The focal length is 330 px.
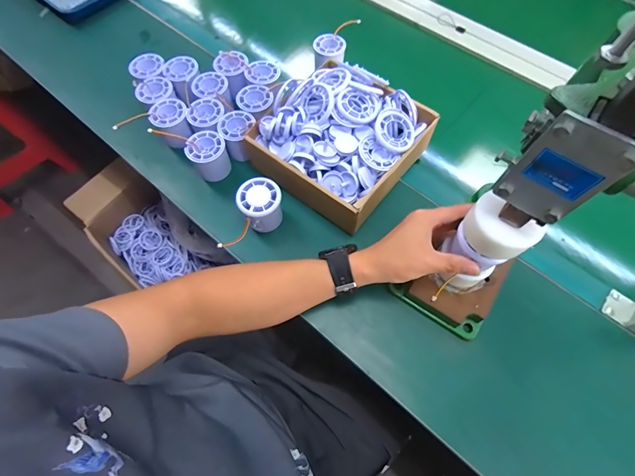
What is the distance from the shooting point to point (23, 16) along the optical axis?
71.7 cm

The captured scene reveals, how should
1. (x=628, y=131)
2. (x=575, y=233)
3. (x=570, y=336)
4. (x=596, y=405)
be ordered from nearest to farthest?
1. (x=628, y=131)
2. (x=596, y=405)
3. (x=570, y=336)
4. (x=575, y=233)

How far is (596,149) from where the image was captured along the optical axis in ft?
0.667

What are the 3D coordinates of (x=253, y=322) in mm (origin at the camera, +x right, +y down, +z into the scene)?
(-75, 100, 392)

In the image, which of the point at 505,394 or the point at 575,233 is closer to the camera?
the point at 505,394

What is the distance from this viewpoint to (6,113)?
1052 millimetres

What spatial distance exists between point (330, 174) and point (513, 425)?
391 mm

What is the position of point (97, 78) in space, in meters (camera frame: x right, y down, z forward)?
(-0.560, -0.407, 0.844)

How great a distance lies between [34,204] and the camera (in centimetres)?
124.5

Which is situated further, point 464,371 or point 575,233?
point 575,233

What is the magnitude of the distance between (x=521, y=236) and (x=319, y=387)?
42.0 cm

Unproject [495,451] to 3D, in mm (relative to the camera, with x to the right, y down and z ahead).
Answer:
(220, 264, 409)

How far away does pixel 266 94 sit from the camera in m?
0.509

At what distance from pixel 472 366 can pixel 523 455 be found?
108 mm

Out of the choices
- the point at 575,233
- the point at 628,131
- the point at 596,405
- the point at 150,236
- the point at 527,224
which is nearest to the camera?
the point at 628,131

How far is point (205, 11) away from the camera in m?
1.699

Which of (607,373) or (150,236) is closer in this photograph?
(607,373)

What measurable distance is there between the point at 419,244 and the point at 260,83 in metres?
0.357

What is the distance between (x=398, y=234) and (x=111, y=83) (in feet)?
2.907

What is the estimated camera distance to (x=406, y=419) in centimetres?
58.6

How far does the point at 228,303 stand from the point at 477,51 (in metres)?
0.663

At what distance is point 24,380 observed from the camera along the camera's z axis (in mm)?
203

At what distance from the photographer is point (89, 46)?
2.464 feet
